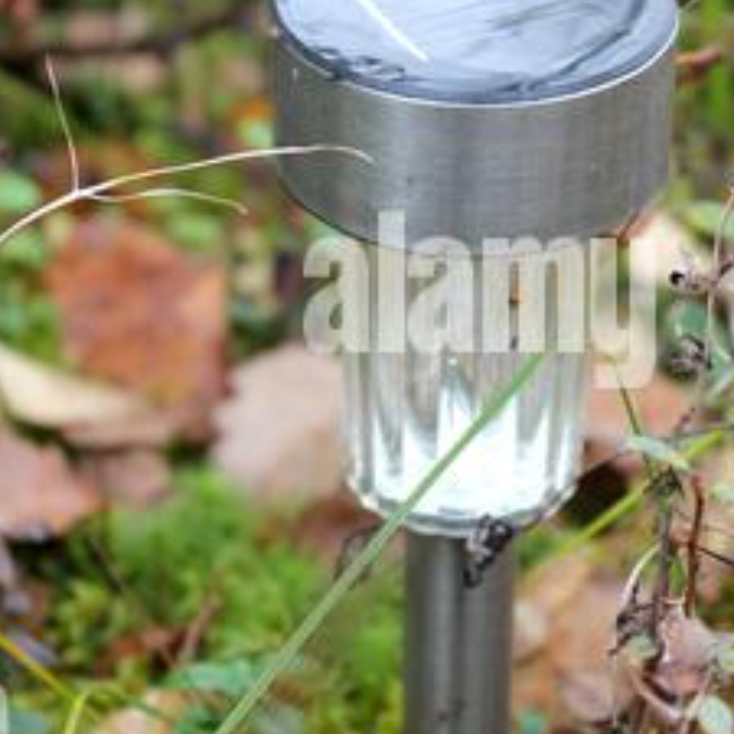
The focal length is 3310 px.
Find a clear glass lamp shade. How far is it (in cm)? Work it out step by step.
Pixel: (455, 399)
Edge pixels: (357, 494), (582, 347)
Span in pixels = √((582 − 357)² + (494 − 347)²) = 269 px
True span ≈ 3.7 cm
Distance from the camera = focal length × true span ÷ span in pixels = 3310 × 3.7 ÷ 269 = 45.5 cm
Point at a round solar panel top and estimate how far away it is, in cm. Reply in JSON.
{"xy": [474, 4], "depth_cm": 43.5}
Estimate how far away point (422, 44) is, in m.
0.425
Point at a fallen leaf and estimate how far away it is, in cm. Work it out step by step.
Pixel: (141, 314)
Edge pixels: (73, 233), (216, 399)
Span in pixels = √((216 − 73)² + (399 − 233)²) = 219 px
True span ≈ 4.2 cm
Distance from the camera = focal length × true span ÷ span in pixels = 3310 × 4.2 ÷ 219 = 63.5 cm
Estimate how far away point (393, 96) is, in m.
0.415
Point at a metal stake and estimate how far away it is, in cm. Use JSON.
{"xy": [455, 732], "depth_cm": 47.9}
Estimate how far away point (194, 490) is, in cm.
58.9
